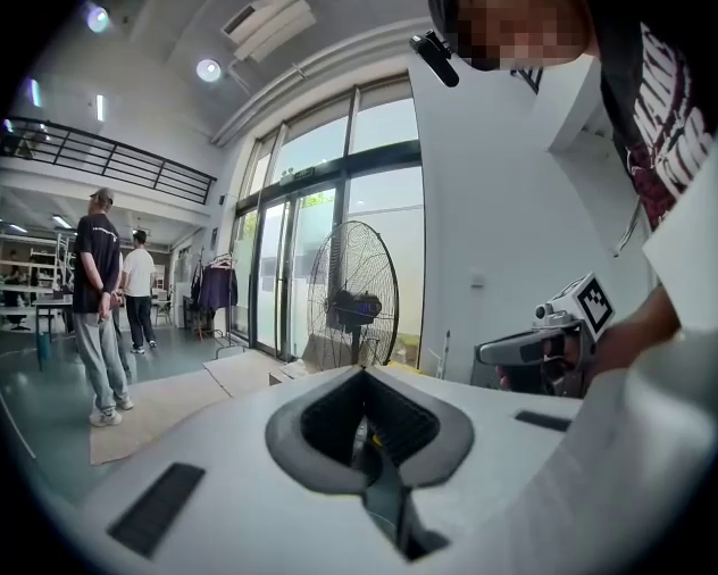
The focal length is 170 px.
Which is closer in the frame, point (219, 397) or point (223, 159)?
point (219, 397)

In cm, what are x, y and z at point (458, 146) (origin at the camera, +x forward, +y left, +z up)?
(106.1, -83.4, 118.4)

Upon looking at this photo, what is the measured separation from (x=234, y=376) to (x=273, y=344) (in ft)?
2.458

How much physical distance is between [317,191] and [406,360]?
2.245 m

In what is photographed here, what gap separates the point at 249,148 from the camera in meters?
2.782

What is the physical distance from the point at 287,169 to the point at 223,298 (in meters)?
2.211

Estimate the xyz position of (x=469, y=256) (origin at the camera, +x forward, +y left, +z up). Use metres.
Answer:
(1.068, -0.775, 0.216)

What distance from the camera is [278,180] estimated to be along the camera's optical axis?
7.980 ft

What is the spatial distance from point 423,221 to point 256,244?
8.051ft

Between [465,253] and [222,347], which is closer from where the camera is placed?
[465,253]

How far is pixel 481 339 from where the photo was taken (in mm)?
1018

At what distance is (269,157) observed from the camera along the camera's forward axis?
2491 mm

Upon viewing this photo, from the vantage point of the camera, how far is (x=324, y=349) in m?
1.344

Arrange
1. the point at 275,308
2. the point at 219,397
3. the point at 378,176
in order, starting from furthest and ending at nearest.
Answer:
the point at 275,308 > the point at 378,176 > the point at 219,397

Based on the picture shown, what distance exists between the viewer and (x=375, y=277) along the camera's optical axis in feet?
5.486

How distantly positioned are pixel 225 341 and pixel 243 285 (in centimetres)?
105.9

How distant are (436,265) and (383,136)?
176.5 centimetres

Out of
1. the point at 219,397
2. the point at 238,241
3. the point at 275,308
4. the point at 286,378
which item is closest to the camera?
the point at 286,378

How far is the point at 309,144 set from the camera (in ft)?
7.246

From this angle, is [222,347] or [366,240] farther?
[222,347]

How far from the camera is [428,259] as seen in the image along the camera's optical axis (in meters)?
1.182

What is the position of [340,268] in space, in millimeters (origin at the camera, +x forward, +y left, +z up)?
(1823, 201, 202)

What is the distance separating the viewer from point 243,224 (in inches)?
111.06
